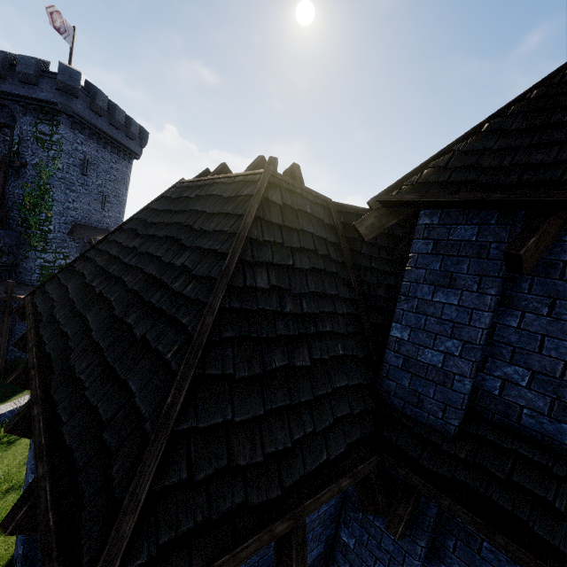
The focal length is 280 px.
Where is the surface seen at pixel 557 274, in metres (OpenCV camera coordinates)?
(2.68, -0.09, 2.78)

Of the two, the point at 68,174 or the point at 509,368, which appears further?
the point at 68,174

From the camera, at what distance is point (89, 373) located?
2854 millimetres

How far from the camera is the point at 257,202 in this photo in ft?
11.2

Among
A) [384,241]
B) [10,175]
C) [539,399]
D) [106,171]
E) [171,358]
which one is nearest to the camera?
[171,358]

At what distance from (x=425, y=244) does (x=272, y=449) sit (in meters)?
2.85

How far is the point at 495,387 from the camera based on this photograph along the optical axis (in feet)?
9.96

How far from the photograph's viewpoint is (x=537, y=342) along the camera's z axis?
112 inches

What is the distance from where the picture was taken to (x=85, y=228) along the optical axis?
87.1ft

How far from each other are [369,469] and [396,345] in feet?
4.69

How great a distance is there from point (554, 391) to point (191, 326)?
3465mm

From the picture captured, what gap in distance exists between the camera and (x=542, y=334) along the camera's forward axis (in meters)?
2.81

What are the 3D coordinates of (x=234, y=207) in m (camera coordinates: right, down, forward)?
(-0.64, -0.98, 3.67)

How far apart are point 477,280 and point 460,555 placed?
120 inches

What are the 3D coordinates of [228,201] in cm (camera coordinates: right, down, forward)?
(-78, -116, 400)

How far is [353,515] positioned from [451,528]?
1.19 metres

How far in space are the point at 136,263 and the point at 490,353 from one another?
4.65m

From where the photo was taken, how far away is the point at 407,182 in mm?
3545

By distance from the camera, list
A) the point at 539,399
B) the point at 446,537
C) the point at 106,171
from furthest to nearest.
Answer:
the point at 106,171 > the point at 446,537 > the point at 539,399

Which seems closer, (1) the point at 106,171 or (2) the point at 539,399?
(2) the point at 539,399

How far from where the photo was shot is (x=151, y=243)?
176 inches

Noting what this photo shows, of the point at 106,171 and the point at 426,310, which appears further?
the point at 106,171

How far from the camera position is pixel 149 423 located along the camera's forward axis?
1978 millimetres
